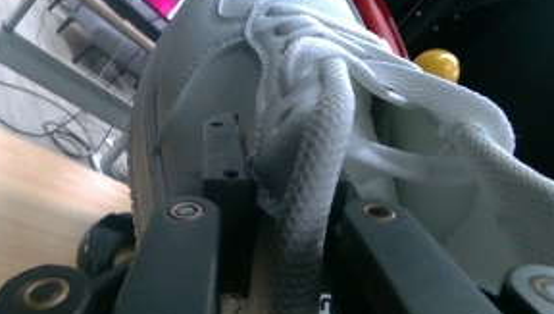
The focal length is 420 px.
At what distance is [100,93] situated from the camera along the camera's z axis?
1.87 metres

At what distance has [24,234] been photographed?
0.37 metres

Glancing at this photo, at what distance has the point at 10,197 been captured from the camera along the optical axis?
0.40m

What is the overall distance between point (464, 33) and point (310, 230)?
183.3 cm

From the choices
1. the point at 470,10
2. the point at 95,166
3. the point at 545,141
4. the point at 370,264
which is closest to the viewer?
the point at 370,264

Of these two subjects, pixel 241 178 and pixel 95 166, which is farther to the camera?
pixel 95 166

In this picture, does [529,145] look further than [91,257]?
Yes

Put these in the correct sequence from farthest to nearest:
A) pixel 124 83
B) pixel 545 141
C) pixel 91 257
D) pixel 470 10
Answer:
1. pixel 124 83
2. pixel 470 10
3. pixel 545 141
4. pixel 91 257

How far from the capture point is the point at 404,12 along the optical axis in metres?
1.77

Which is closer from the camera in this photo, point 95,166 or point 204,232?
point 204,232

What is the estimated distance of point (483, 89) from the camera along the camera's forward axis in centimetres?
160.2

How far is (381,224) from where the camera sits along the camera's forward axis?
0.07m

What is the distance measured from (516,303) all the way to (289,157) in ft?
0.16

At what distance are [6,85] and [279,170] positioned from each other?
2395mm

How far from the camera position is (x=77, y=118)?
2.36m

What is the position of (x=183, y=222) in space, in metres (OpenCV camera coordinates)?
(-0.016, 0.011, 0.071)

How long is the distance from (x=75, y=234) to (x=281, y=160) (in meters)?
0.41

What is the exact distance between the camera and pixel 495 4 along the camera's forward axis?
165.8 cm

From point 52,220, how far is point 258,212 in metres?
0.41

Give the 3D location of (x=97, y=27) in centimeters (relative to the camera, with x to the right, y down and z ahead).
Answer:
(-138.4, -99.4, 307.5)

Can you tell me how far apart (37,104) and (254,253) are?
8.021 feet

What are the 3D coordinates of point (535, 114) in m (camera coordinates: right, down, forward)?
(0.860, -0.142, 1.493)

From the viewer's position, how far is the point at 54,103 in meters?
2.28
